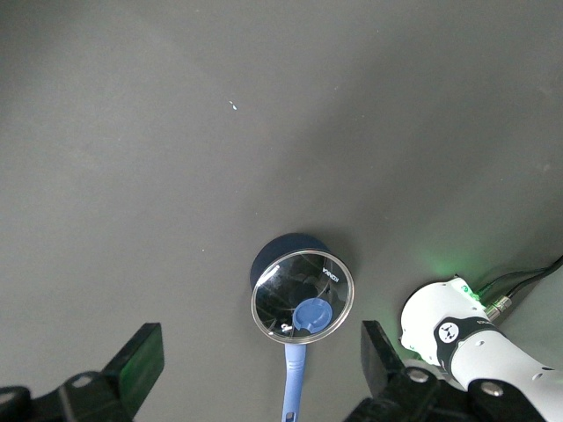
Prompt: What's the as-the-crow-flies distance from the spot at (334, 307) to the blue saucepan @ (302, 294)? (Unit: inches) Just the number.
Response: 2.4

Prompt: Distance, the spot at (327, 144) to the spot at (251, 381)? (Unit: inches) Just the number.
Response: 19.1

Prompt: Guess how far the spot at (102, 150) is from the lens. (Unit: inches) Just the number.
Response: 19.7

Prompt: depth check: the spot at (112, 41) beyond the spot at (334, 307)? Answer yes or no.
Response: no

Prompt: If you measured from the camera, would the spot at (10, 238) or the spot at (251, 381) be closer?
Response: spot at (10, 238)

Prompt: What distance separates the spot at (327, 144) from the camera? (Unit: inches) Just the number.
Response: 22.3

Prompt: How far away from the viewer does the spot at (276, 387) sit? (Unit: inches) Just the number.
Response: 27.5

